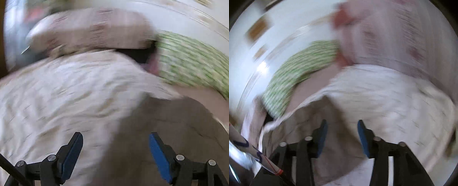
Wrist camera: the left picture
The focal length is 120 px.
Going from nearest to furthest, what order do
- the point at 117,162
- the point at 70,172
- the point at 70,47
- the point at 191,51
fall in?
the point at 70,172, the point at 117,162, the point at 191,51, the point at 70,47

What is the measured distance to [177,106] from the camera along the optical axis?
0.781ft

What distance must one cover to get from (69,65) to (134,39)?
364 millimetres

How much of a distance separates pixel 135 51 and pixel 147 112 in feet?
1.680

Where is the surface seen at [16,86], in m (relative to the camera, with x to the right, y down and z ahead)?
(-0.374, -0.037, 0.334)

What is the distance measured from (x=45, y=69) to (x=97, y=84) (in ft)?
0.914

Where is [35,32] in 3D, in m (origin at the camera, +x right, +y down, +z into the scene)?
(-0.517, -0.411, 0.572)

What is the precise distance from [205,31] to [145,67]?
22.34 inches

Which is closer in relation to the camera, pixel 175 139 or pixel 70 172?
pixel 70 172

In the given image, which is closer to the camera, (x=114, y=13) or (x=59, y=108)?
(x=59, y=108)

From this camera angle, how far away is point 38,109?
0.286 meters

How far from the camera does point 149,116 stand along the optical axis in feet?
0.761

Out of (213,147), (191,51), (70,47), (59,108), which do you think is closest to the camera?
(213,147)

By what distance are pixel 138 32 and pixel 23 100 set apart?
59.6 centimetres

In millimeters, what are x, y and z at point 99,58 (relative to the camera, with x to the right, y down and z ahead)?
(-79, -187, 619)

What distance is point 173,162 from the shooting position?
6.1cm

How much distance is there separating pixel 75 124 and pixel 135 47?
0.532 metres

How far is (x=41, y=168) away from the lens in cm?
5.2

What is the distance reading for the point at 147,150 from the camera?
0.172 m

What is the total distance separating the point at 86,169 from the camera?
184mm

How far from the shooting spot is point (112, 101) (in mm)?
400

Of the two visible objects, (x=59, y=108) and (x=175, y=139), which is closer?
(x=175, y=139)

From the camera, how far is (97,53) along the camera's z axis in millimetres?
621
